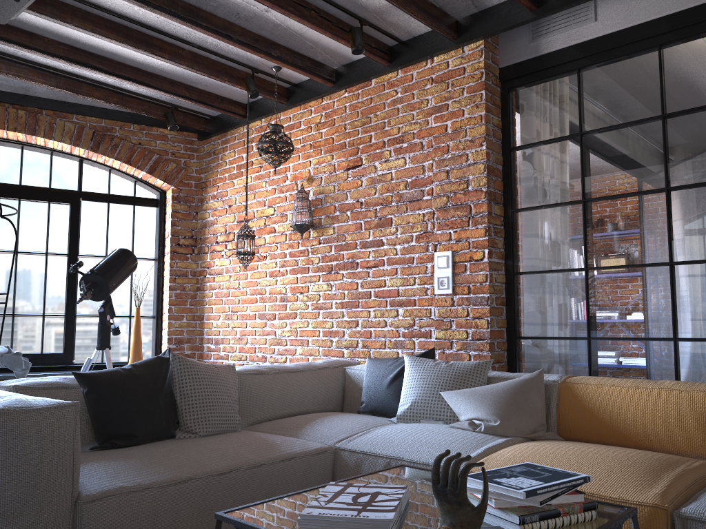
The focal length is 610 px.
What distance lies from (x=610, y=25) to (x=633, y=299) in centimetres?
147

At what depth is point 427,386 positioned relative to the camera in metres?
3.02

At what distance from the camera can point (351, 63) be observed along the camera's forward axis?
4.28 meters

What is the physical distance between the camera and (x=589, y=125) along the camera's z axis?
3.36m

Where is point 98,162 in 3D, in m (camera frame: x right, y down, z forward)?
(-2.22, -0.93, 5.35)

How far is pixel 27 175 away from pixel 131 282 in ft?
127

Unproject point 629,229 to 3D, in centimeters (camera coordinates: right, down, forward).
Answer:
(144, -20, 317)

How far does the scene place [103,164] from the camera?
17.6ft

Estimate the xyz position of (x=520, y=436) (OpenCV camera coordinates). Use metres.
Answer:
(0.71, 0.71, 2.58)

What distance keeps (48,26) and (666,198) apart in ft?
12.1

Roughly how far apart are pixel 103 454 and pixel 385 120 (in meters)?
2.72

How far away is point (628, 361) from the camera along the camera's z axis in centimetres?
313

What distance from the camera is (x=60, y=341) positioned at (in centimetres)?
3887

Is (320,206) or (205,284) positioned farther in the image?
(205,284)

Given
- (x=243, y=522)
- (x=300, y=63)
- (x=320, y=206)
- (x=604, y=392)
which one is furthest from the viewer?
(x=320, y=206)

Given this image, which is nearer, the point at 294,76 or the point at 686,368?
the point at 686,368

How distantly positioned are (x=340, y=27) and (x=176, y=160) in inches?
94.2

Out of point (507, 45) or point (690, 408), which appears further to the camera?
point (507, 45)

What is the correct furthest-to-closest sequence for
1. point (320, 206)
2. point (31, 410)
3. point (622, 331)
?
point (320, 206), point (622, 331), point (31, 410)

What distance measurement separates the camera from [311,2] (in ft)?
11.5

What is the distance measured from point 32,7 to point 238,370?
7.53 feet

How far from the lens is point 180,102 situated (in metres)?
5.04

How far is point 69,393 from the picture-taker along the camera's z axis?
2535 millimetres
